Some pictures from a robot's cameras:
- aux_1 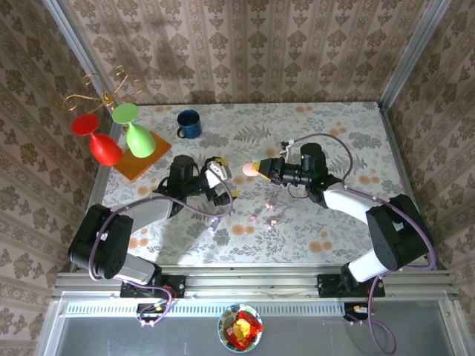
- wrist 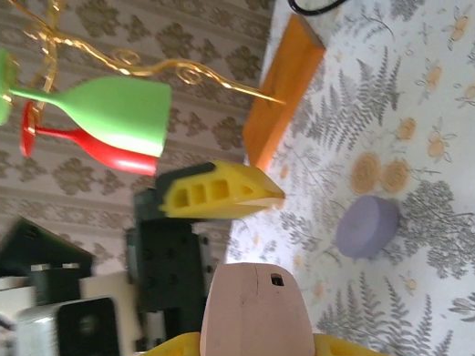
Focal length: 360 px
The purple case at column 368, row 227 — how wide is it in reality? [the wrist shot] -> roughly 4.7 cm
